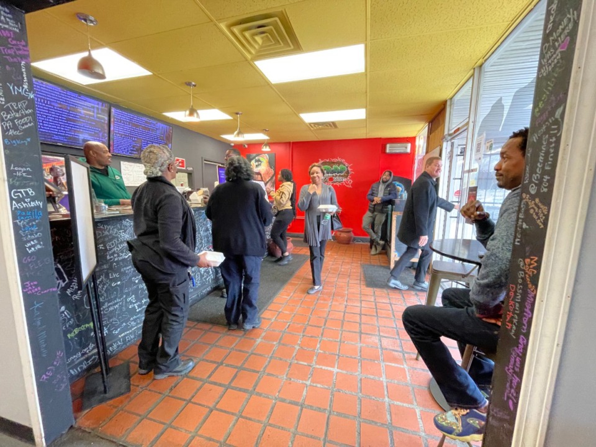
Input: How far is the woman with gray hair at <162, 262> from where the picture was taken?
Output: ~190 centimetres
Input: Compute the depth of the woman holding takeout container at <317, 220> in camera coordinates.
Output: ~335 centimetres
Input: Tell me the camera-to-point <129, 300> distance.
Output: ~239 centimetres
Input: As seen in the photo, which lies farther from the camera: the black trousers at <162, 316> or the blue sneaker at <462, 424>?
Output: The black trousers
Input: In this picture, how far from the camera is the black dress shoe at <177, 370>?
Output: ~210 centimetres
